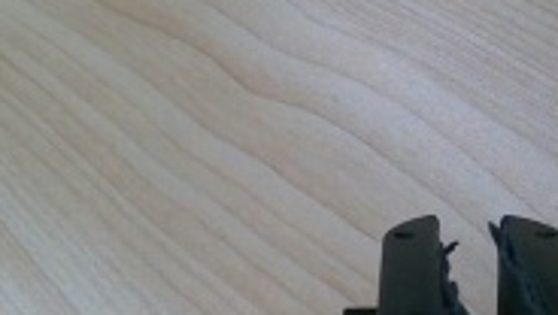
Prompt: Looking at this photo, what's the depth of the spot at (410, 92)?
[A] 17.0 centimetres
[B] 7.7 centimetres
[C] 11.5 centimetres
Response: A

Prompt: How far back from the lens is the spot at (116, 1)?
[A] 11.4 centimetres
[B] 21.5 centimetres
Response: B

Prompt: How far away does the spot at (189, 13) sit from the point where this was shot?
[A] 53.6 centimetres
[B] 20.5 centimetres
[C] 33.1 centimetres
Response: B

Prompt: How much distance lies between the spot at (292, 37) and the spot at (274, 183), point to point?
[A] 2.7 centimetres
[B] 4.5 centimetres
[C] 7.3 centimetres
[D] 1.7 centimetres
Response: B

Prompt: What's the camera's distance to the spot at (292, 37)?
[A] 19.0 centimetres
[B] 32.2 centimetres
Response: A

